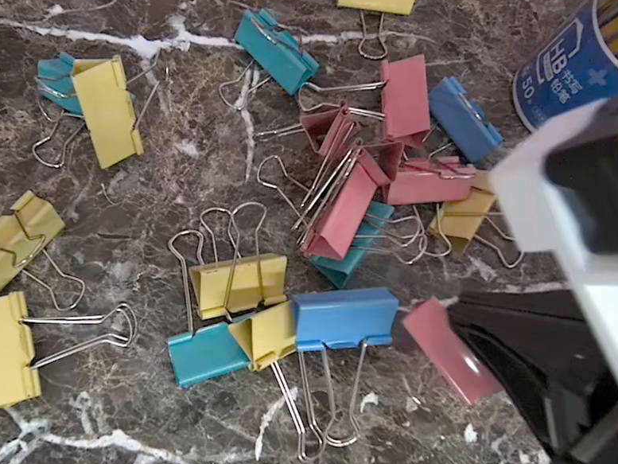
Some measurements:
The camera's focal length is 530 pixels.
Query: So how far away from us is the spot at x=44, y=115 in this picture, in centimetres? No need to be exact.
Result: 30cm
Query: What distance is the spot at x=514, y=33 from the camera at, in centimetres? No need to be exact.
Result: 41cm
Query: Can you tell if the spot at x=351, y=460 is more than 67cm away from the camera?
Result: No
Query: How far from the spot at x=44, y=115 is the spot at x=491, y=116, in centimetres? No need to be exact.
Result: 29cm
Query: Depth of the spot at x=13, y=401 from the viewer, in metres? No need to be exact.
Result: 0.24m
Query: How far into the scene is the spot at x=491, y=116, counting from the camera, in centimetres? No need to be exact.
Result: 39cm
